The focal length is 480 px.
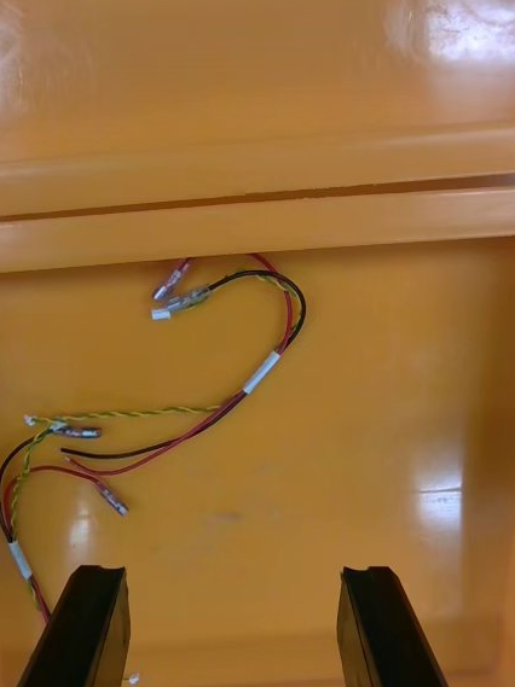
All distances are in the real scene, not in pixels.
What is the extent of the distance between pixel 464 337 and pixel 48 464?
0.212 meters

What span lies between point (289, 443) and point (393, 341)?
7.1cm

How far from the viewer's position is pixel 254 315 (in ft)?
0.717

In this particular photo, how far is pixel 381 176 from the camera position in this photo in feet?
0.473

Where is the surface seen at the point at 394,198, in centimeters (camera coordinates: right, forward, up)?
(4.1, 14.6, 4.4)

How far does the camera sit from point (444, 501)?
258 mm

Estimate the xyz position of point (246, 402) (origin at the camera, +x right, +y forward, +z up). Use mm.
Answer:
(-6, 231, -29)

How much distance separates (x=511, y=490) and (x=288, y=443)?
12.6cm

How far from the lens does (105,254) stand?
0.144 meters

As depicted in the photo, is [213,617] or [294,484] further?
[213,617]

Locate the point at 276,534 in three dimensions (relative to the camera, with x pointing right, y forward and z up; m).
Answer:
(0.010, 0.256, -0.103)

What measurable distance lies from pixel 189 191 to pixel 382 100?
4.14 inches

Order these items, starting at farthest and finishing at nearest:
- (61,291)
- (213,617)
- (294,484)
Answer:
(213,617), (294,484), (61,291)

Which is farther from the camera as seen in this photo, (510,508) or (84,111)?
(510,508)

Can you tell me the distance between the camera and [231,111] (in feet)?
0.632

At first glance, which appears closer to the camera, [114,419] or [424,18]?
[424,18]

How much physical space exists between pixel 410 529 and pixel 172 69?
25.2cm

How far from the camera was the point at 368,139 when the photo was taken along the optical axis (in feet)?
0.467

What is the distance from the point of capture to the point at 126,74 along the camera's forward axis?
0.185 metres

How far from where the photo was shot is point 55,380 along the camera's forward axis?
220 mm

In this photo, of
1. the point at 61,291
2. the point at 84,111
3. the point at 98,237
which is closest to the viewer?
the point at 98,237

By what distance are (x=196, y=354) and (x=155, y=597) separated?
147mm

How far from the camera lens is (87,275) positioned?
207 millimetres
